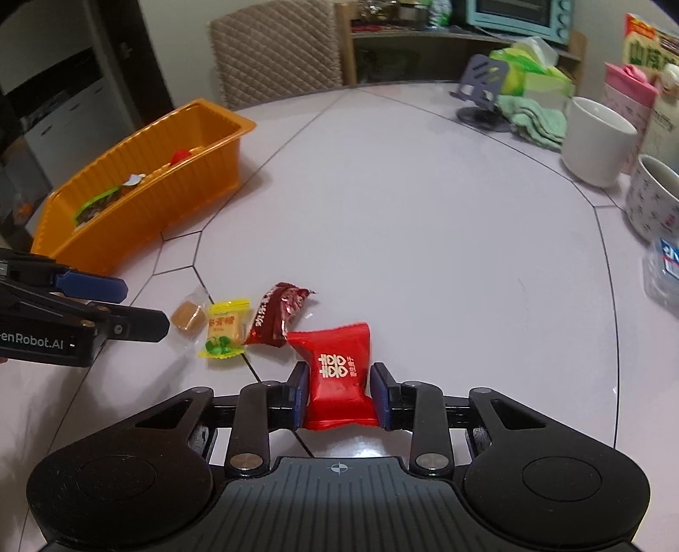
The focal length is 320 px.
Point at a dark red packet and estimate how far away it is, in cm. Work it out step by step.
Position in the image: (278, 312)
Endpoints: (261, 344), (294, 284)
Span in pixels = sqrt((294 - 261)^2 + (344 - 284)^2) = 68 px
Real span: about 4.5 cm
Distance from the camera = focal length * real span / span in pixels = 320 * 4.5 / 68 = 21.2 cm
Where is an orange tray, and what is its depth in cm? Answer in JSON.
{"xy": [140, 199], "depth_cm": 24.0}
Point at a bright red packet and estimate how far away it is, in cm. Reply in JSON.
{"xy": [339, 374], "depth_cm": 13.3}
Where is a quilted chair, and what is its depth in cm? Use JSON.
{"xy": [276, 51], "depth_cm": 82.5}
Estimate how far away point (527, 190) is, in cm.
26.6
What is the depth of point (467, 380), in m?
0.17
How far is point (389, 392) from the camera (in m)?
0.10
